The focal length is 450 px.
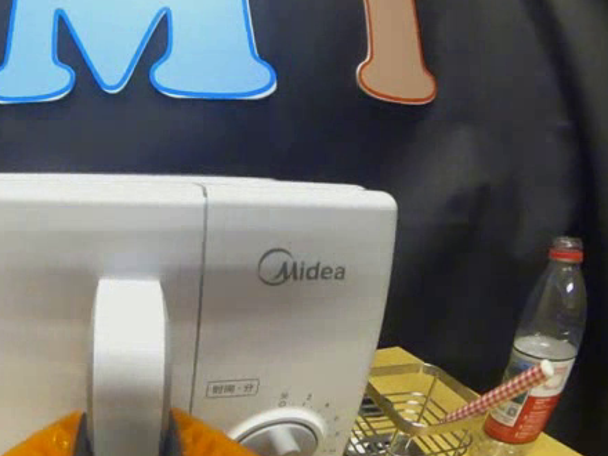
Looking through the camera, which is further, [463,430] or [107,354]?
[463,430]

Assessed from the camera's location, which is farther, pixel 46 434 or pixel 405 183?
pixel 405 183

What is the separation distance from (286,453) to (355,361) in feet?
0.149

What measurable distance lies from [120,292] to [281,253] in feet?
0.169

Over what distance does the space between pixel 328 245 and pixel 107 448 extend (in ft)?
0.319

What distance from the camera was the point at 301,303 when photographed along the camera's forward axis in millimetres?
148

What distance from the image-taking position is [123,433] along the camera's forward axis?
101 millimetres

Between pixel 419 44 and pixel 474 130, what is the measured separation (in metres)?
0.161

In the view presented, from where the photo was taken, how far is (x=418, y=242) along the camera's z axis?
2.046 ft

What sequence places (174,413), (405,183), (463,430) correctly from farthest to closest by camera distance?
(405,183) > (463,430) > (174,413)

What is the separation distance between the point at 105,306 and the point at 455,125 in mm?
630

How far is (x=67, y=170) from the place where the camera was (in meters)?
0.448

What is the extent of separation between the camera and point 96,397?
99mm

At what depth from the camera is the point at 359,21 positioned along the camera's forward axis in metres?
0.570

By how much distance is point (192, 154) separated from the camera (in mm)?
500

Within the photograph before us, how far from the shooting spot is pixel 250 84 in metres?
0.516

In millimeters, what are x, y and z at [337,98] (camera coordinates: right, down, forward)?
(53, -185, 563)

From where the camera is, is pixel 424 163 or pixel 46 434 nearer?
pixel 46 434

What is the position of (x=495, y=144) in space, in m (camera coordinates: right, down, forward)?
(0.313, -0.142, 0.658)

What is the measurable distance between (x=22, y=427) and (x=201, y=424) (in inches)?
2.41

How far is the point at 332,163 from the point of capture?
22.34 inches

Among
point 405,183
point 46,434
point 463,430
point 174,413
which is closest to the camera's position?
point 46,434

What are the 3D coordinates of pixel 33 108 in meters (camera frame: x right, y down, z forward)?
(-0.292, -0.162, 0.427)
